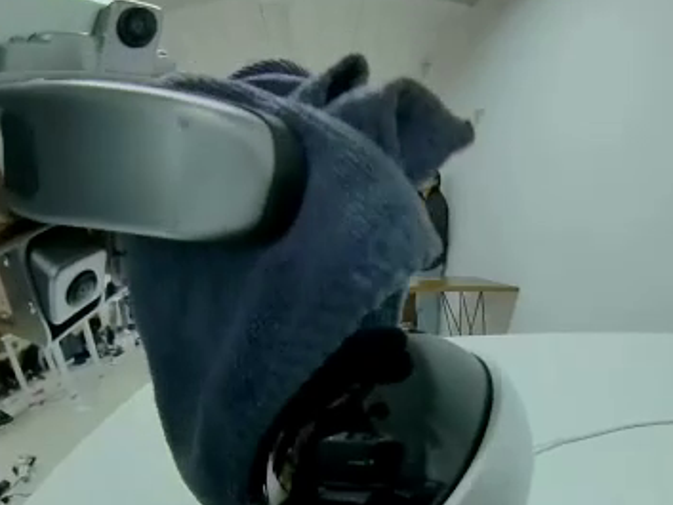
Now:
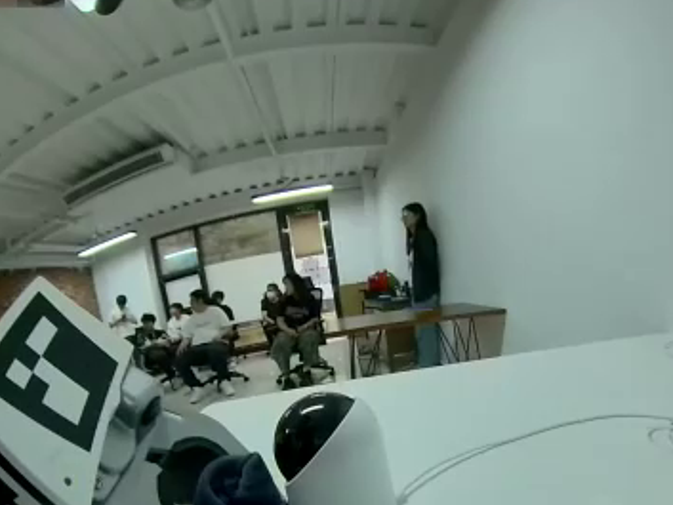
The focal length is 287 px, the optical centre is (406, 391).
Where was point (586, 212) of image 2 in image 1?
[624, 196]
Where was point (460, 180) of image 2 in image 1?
[483, 147]
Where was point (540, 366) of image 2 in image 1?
[585, 352]
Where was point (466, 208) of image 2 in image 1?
[486, 177]
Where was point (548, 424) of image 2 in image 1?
[623, 424]
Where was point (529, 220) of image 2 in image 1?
[557, 196]
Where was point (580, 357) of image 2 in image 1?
[623, 347]
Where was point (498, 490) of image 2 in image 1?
out of view
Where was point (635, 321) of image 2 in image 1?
[663, 318]
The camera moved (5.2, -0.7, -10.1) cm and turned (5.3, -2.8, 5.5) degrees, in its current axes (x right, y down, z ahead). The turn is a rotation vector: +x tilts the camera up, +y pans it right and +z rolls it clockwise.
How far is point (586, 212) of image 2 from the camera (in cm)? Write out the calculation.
Match in image 1: (624, 196)
Lens distortion: too large to triangulate
Depth ≈ 83.9 cm
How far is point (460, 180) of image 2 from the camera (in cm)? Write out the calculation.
Match in image 1: (483, 147)
Lens distortion: too large to triangulate
Depth ≈ 163.2 cm
